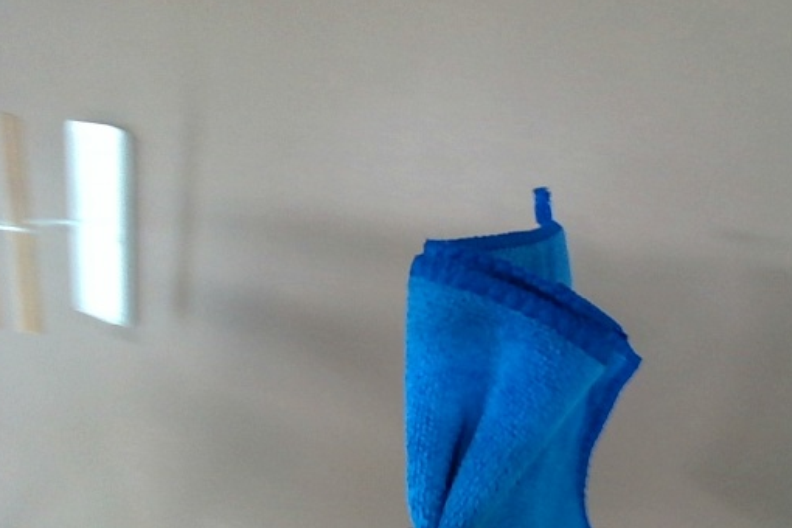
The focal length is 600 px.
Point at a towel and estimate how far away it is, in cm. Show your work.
Position in the image: (516, 365)
Opposite edges: (406, 406), (611, 406)
Size in pixels = 611 − 406 = 205 px
True size ≈ 5.0 cm
Depth = focal length × true size / size in pixels = 600 × 5.0 / 205 = 14.6 cm
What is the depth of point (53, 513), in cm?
96.0
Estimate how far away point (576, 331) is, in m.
0.138
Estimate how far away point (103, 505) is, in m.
0.863
